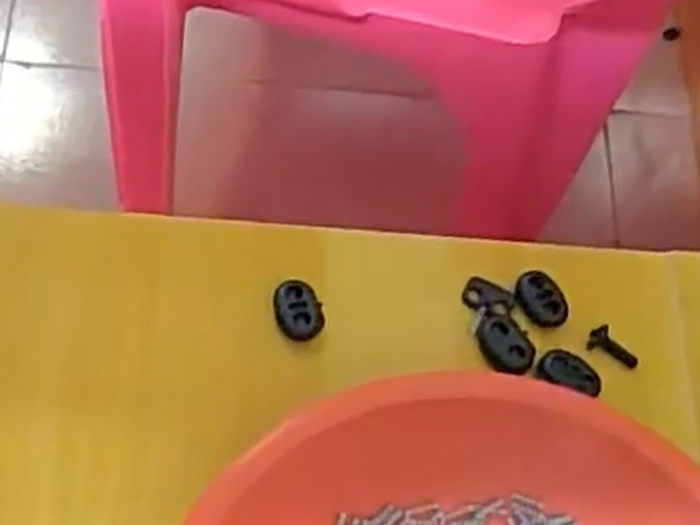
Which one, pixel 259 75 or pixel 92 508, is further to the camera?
pixel 259 75

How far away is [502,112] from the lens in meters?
0.811

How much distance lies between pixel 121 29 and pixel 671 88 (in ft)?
2.135

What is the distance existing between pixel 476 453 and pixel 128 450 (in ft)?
0.367

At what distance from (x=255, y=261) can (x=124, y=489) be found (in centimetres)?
9.0

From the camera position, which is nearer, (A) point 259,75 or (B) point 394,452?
(B) point 394,452

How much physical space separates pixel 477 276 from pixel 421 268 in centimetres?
2.0

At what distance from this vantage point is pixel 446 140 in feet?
3.312

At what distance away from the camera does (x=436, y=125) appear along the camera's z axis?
39.47 inches

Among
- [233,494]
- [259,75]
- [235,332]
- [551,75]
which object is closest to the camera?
[233,494]

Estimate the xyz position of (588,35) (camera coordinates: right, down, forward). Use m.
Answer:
(0.163, -0.156, 0.711)

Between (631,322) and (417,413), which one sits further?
(631,322)

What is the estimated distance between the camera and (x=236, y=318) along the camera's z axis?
1.132ft

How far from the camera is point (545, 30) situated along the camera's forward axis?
66.1 cm

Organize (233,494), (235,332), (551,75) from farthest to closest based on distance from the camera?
(551,75) > (235,332) > (233,494)

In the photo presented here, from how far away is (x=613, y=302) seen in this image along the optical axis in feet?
1.188

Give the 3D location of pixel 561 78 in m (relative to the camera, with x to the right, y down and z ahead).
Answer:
(0.155, -0.135, 0.757)

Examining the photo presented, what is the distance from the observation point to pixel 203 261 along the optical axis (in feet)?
1.157

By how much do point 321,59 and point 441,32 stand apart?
0.307m

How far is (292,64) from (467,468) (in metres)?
0.693

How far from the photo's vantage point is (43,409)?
0.327 m

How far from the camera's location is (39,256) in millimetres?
348

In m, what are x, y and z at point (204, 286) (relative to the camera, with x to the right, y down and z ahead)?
(-0.050, 0.008, 0.349)
